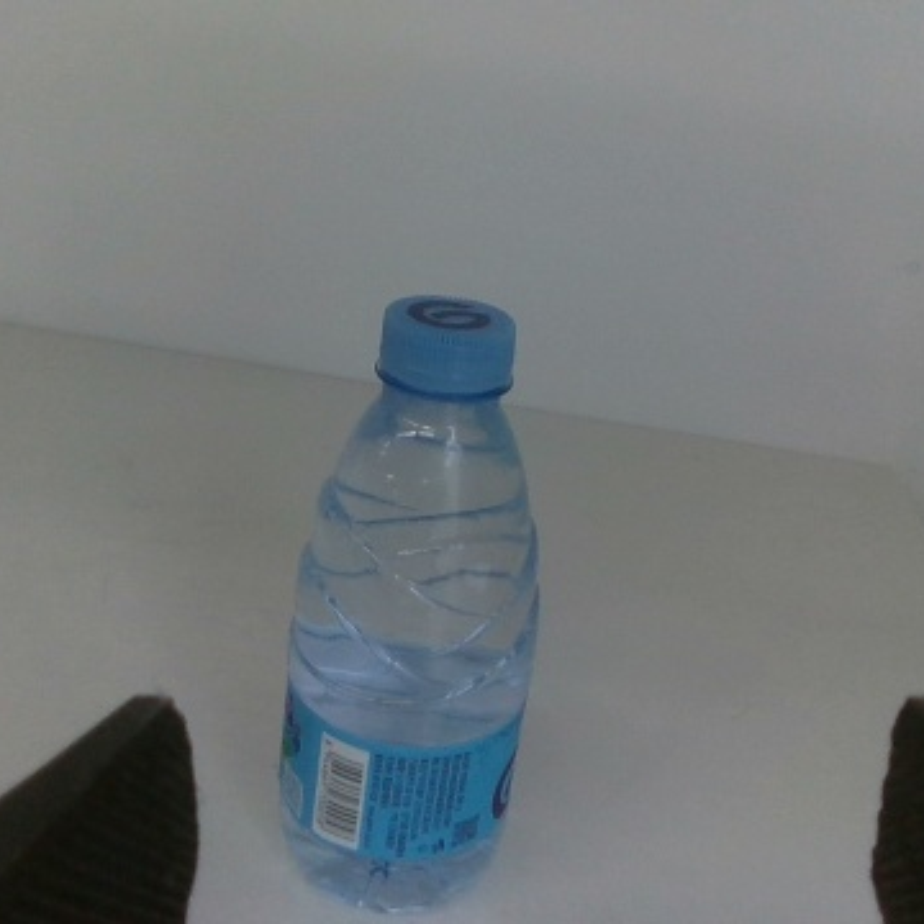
What is the lateral distance, with direction, from the gripper tips to the bottle near (414,624)?
left by 2.4 centimeters
Left or right of the gripper: the blue cap?
left
How much approach distance remains between the fingertips and the blue cap?
about 15.8 centimeters
